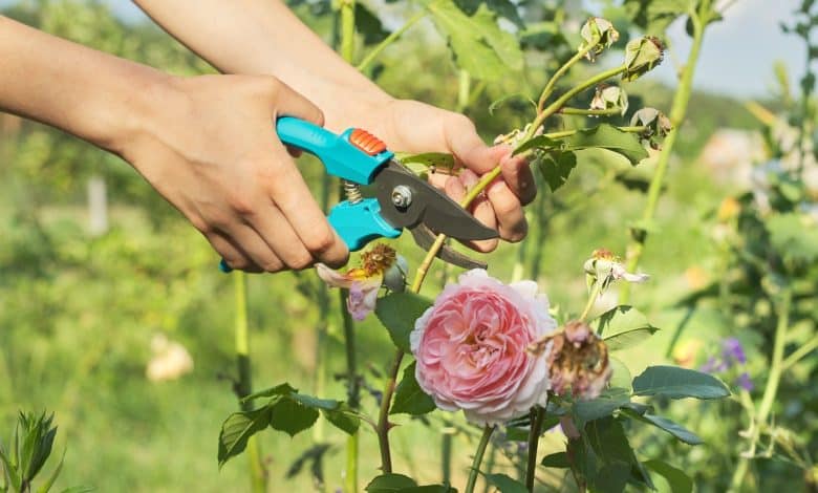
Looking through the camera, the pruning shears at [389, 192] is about 90.9 centimeters away.
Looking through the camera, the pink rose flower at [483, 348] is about 79.6 centimeters away.
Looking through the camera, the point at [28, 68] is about 90.6 centimeters away.
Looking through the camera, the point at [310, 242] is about 90.2 centimeters away.
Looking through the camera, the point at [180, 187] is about 91.6 centimeters away.
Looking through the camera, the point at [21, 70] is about 90.5 centimeters away.
